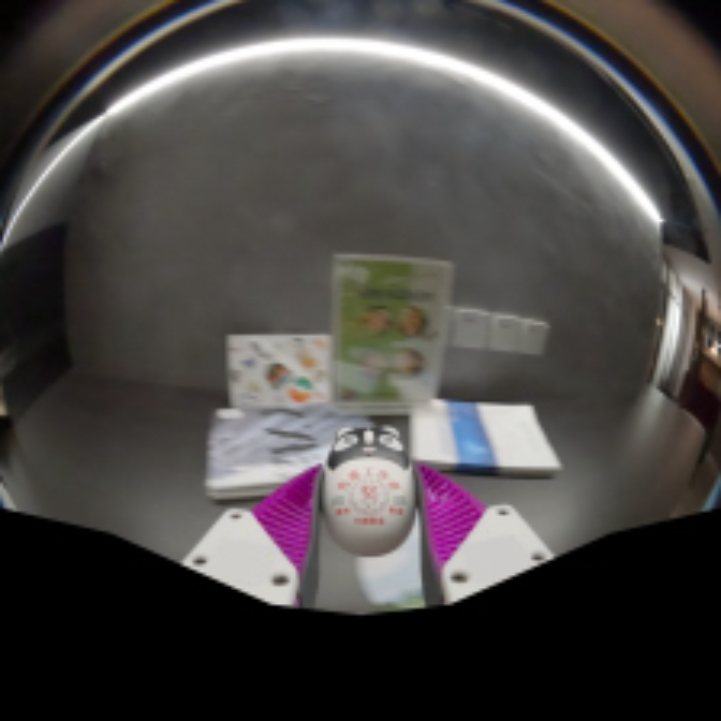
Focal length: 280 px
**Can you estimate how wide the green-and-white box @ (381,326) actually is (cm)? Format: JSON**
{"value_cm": 21.8}

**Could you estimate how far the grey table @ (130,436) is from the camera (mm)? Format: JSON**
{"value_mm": 388}

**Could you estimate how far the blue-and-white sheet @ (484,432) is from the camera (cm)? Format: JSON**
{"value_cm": 51.1}

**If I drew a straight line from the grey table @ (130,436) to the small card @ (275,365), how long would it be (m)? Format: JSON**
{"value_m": 0.351}

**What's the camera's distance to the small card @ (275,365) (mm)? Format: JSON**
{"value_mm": 564}

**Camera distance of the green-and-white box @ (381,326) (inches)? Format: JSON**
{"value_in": 20.6}

